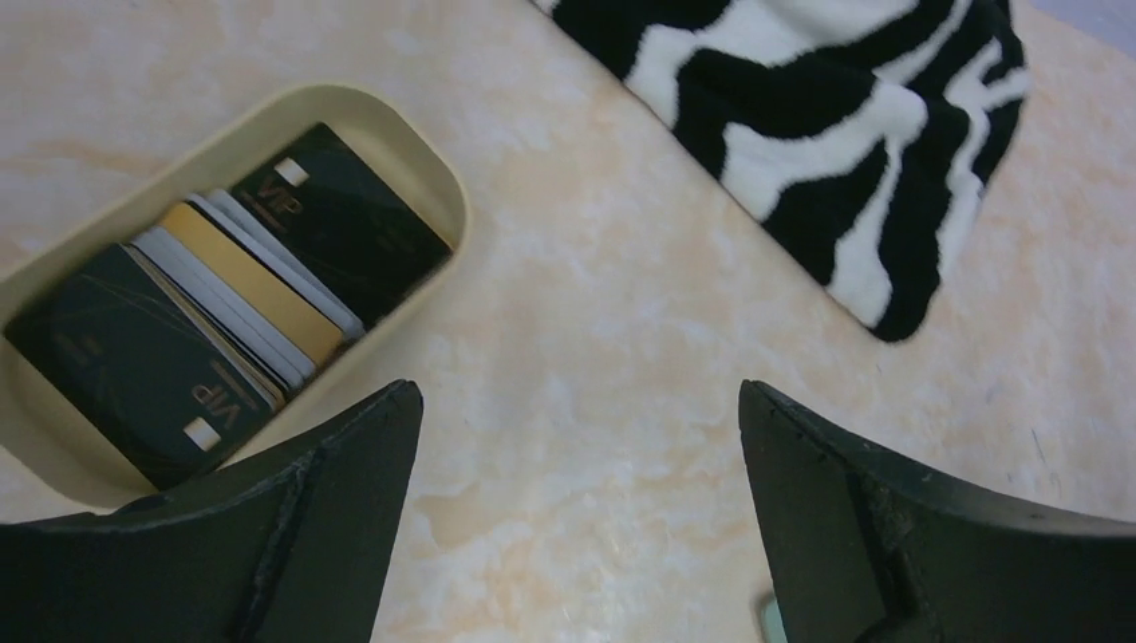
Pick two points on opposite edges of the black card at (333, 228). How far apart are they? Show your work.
True span ≈ 5.1 cm
Endpoints: (302, 260), (381, 181)
Span in the image = sqrt((381 - 302)^2 + (260 - 181)^2) = 112 px
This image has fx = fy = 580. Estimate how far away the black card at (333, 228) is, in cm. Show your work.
Depth = focal length * true span / span in the image = 580 * 5.1 / 112 = 26.4 cm
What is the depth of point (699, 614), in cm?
30.8
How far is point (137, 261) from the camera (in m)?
0.22
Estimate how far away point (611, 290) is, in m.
0.32
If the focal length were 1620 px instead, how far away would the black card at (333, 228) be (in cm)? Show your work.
Depth = focal length * true span / span in the image = 1620 * 5.1 / 112 = 73.8 cm
